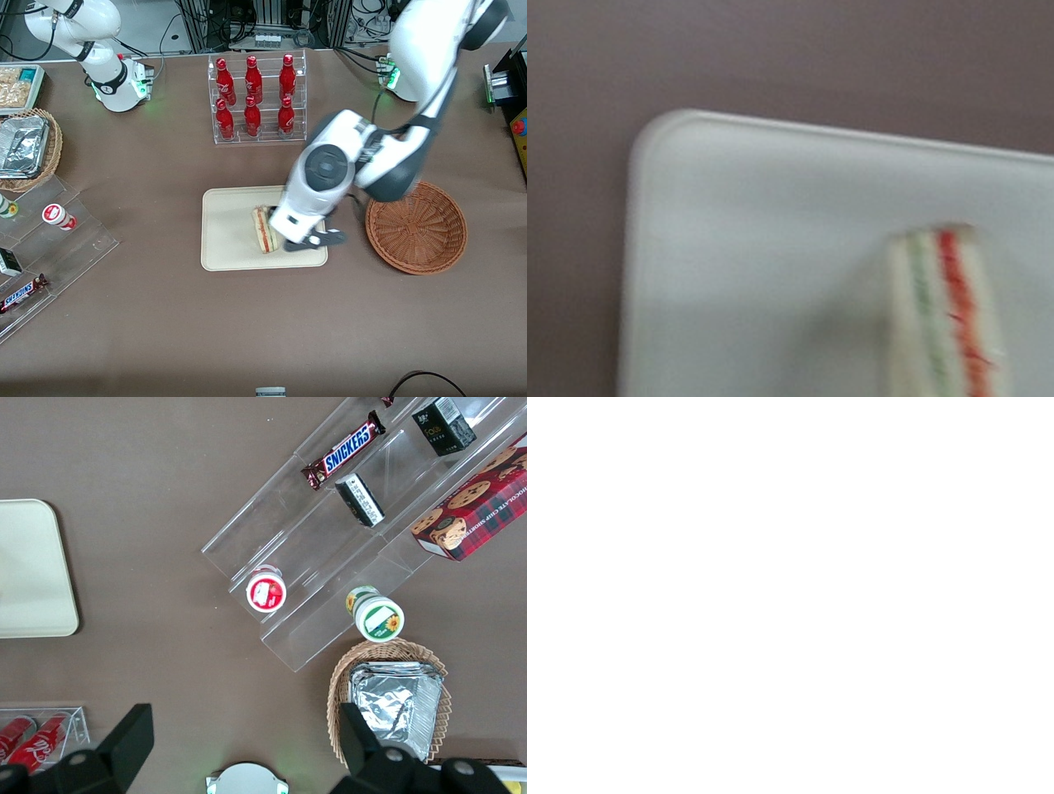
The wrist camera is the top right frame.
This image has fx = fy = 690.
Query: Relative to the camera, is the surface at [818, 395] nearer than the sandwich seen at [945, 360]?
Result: No.
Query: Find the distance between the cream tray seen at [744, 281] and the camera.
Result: 40.3 centimetres.
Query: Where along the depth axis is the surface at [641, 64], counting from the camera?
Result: 37.9 centimetres.
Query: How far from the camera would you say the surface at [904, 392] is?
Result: 37.8 centimetres.
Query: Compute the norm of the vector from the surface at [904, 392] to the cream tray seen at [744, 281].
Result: 11.3 centimetres.
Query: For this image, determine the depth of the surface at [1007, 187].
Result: 39.4 centimetres.
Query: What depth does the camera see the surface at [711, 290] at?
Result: 40.4 centimetres.
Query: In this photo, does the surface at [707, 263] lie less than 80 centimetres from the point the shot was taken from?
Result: Yes.
